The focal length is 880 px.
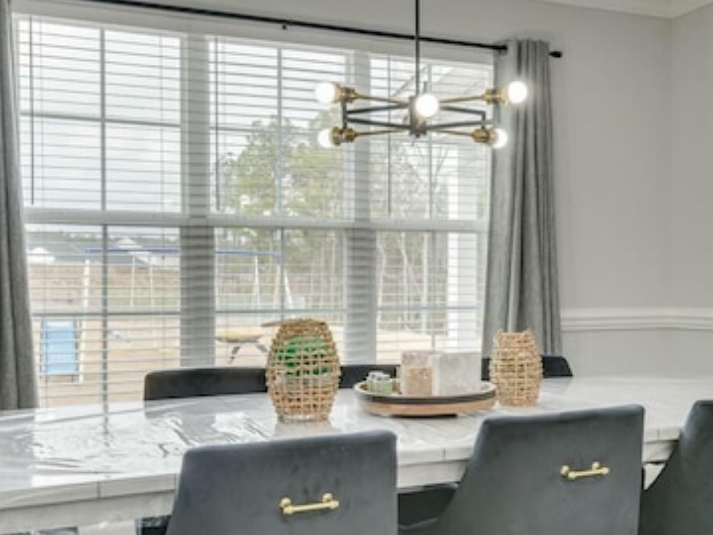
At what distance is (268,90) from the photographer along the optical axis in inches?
160

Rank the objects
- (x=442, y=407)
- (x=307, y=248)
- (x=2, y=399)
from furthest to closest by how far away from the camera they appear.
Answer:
(x=307, y=248)
(x=2, y=399)
(x=442, y=407)

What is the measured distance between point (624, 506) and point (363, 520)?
687 mm

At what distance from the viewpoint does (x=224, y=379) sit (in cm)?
302

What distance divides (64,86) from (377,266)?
63.0 inches

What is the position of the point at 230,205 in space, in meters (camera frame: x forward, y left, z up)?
(4.00, 0.56, 0.28)

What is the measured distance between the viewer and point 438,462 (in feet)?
6.69

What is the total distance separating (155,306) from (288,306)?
23.4 inches

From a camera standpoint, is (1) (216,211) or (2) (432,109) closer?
(2) (432,109)

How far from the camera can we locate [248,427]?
90.4 inches

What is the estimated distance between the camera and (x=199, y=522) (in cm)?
166

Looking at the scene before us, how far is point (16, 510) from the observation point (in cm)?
174

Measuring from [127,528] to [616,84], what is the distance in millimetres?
3315

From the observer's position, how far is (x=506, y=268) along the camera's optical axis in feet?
14.1

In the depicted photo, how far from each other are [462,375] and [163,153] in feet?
6.47

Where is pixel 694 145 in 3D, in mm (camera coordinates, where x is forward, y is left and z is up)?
(4692, -1827, 659)

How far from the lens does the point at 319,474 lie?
67.1 inches

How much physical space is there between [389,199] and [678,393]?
6.12 feet

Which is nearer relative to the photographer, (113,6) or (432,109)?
(432,109)

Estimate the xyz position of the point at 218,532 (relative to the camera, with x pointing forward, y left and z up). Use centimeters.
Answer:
(166, 26, -49)

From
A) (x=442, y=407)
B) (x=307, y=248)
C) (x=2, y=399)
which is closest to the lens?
(x=442, y=407)

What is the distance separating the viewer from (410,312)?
14.2ft
